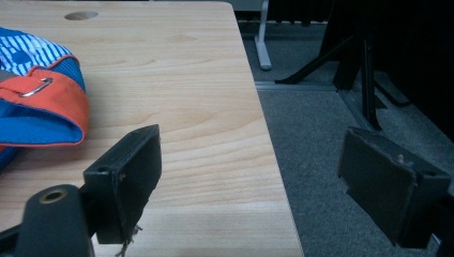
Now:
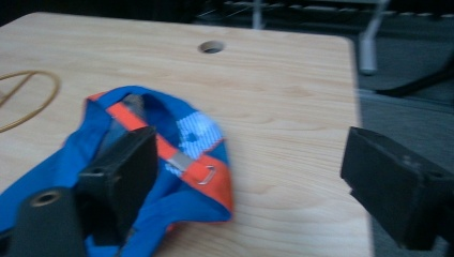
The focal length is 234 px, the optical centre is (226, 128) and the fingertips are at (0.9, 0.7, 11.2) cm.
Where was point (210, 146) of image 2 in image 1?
[49, 63]
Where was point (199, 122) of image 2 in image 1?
[34, 39]
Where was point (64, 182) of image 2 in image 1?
out of view
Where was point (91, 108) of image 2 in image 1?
out of view
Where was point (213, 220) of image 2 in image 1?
[54, 141]
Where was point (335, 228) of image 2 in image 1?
[231, 135]
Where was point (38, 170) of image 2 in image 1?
out of view
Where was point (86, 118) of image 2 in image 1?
out of view
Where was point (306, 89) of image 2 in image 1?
[192, 35]
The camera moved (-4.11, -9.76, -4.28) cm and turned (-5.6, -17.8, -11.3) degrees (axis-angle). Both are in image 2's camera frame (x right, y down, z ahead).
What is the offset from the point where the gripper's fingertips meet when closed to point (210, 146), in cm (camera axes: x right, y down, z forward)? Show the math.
In image 1: (49, 63)
Lens distortion: small
Corrected for the turn = (49, 63) rotated by (5.6, 17.8, 11.3) degrees = (155, 26)
Parallax in y = 26 - 146 = -120 px
Pixels from centre = 26 - 128 = -102 px
Depth = (focal length * move down - pixels from centre * move ahead) / parallax = (234 * (-9.76) - (-102) * (-4.28)) / (-120) = (-2283.84 - 436.56) / (-120) = -2720.4 / (-120) = 22.7 cm
Right of the camera = (x - centre x) * depth / focal length = (210 - 226) * 22.7 / 234 = -1.6 cm
Down from the camera = (y - centre y) * depth / focal length = (146 - 128) * 22.7 / 234 = 1.7 cm
Offset = (right, down, depth) - fingertips = (-1.6, 1.7, 22.7) - (0.9, 0.7, 11.2) = (-2.5, 1.0, 11.5) cm
Between the fingers? no
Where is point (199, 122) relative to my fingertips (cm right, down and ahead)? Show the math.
In image 1: (34, 39)
Lens distortion: small
Corrected for the turn = (34, 39) rotated by (5.6, 17.8, 11.3) degrees = (147, 4)
Parallax in y = 4 - 122 = -118 px
Pixels from centre = 4 - 128 = -124 px
Depth = (focal length * move down - pixels from centre * move ahead) / parallax = (234 * (-9.76) - (-124) * (-4.28)) / (-118) = (-2283.84 - 530.72) / (-118) = -2814.56 / (-118) = 23.9 cm
Right of the camera = (x - centre x) * depth / focal length = (199 - 226) * 23.9 / 234 = -2.8 cm
Down from the camera = (y - centre y) * depth / focal length = (122 - 128) * 23.9 / 234 = -0.6 cm
Offset = (right, down, depth) - fingertips = (-2.8, -0.6, 23.9) - (0.9, 0.7, 11.2) = (-3.7, -1.3, 12.7) cm
Between the fingers? no
